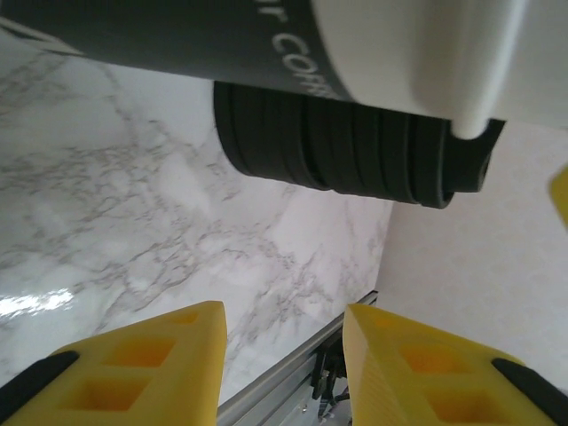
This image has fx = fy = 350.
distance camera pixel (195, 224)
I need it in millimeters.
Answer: About 170 mm.
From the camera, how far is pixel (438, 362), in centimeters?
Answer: Maybe 7.0 cm.
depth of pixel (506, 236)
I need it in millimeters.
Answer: 705 mm from the camera.
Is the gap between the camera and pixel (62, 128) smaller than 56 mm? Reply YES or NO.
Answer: NO
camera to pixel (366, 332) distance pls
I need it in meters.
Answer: 0.074 m or so.
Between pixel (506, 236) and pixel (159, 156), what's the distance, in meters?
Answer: ~0.763 m
